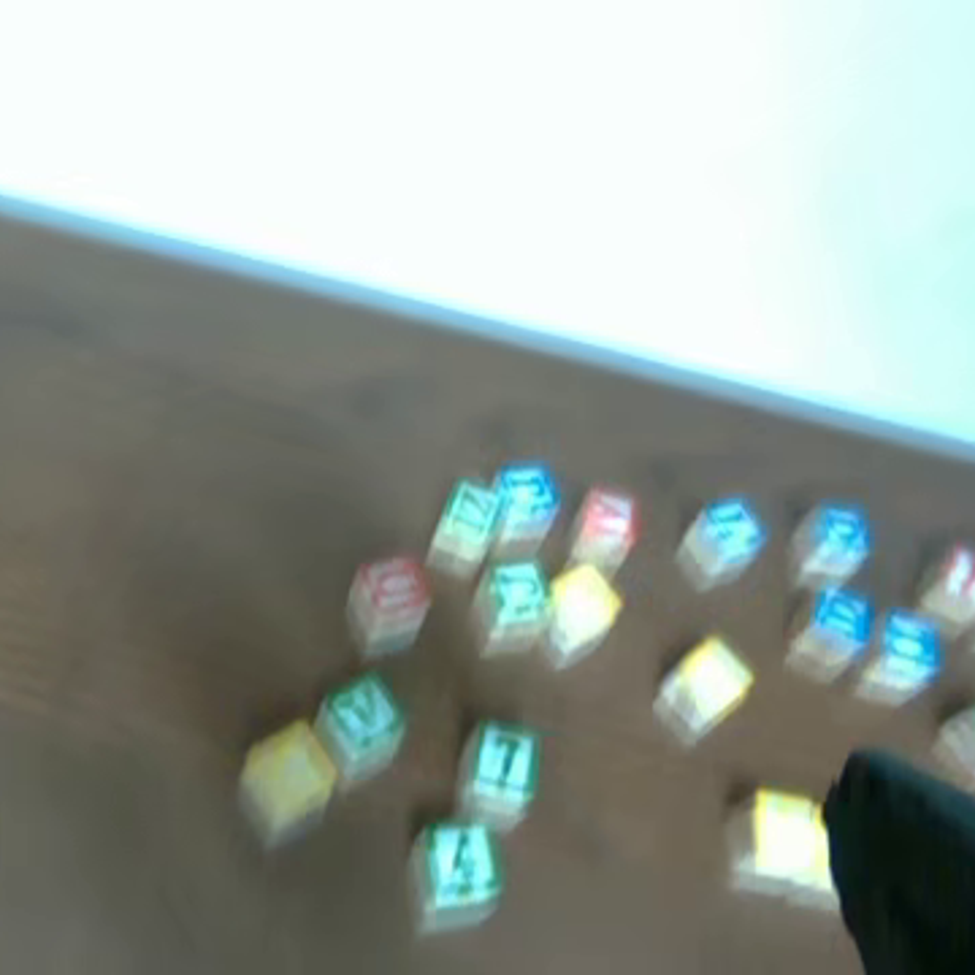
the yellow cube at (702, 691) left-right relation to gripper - Right.
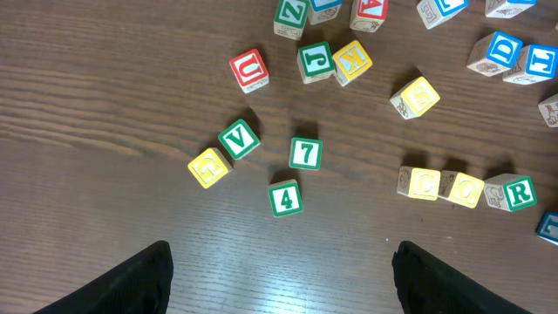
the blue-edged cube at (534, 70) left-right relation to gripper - Right.
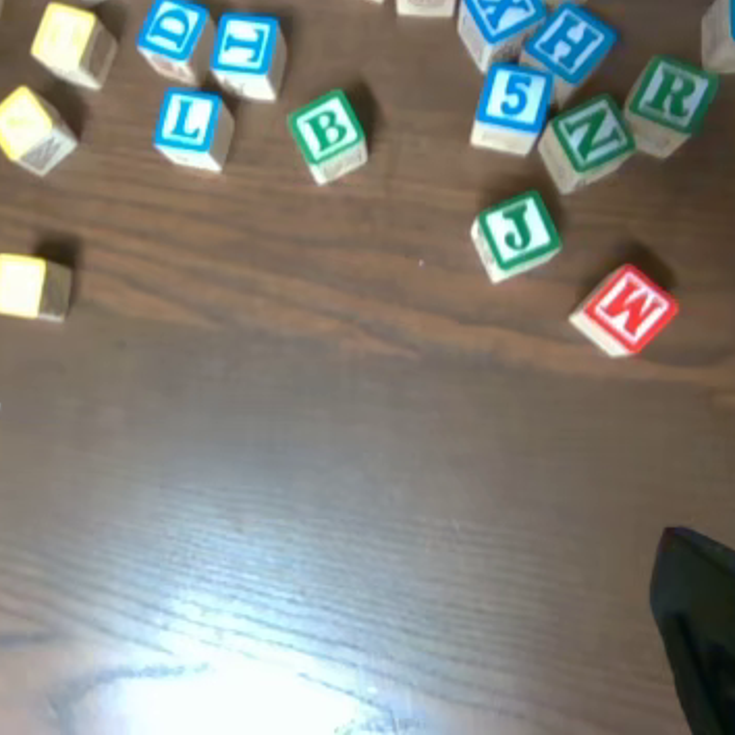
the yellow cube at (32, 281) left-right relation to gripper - Left.
